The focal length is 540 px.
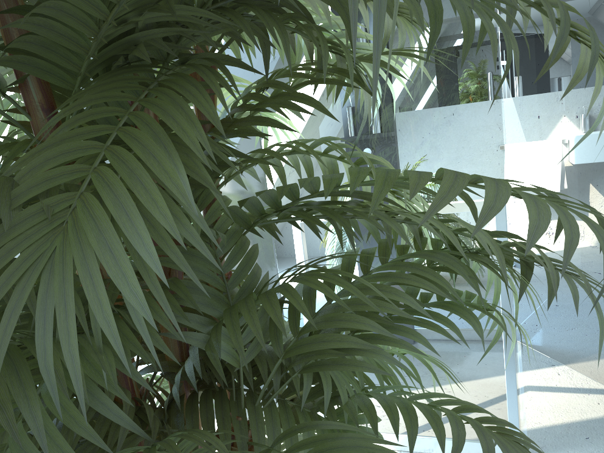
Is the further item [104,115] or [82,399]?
[104,115]

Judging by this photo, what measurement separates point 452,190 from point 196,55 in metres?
0.32

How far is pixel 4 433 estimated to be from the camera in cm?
50

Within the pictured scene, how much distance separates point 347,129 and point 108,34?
1.31 m

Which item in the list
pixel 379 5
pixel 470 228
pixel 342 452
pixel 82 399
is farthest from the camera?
pixel 470 228

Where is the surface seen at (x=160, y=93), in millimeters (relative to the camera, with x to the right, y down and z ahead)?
(-113, -106, 431)

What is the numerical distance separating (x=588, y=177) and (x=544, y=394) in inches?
33.6

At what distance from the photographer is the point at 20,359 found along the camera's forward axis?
35 cm

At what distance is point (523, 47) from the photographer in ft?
7.44

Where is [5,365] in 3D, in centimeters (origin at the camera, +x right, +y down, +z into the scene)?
(-19, 9, 34)

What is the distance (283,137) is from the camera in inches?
70.3

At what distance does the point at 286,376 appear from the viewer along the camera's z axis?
1.98ft

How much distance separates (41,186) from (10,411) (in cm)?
13

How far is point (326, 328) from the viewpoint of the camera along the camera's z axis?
58 cm

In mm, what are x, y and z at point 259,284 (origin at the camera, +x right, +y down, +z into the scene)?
(-46, 64, 587)

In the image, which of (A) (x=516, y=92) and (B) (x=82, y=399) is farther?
(A) (x=516, y=92)

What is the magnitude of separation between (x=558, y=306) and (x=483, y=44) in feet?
4.25

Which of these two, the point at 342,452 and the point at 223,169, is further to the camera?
the point at 223,169

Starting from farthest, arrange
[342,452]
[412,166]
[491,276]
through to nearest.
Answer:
[412,166] > [491,276] > [342,452]

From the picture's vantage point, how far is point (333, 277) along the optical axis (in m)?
0.46

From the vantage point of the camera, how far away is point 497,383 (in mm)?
1690

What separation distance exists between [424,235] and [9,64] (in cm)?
143

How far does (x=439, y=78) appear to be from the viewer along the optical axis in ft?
5.19
